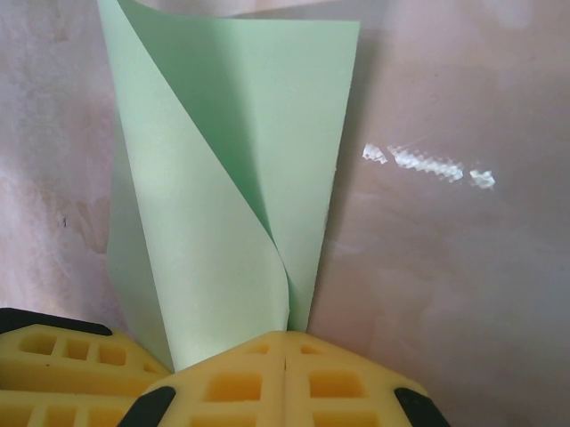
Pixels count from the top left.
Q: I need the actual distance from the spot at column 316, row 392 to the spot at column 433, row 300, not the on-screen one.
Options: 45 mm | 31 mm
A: 31 mm
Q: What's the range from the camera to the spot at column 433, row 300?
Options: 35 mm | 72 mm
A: 72 mm
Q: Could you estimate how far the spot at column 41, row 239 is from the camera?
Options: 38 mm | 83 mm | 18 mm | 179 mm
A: 179 mm
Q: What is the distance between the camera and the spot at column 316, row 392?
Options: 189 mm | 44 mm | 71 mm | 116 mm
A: 71 mm
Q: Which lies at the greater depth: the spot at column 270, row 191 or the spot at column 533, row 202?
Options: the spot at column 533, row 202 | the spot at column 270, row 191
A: the spot at column 270, row 191
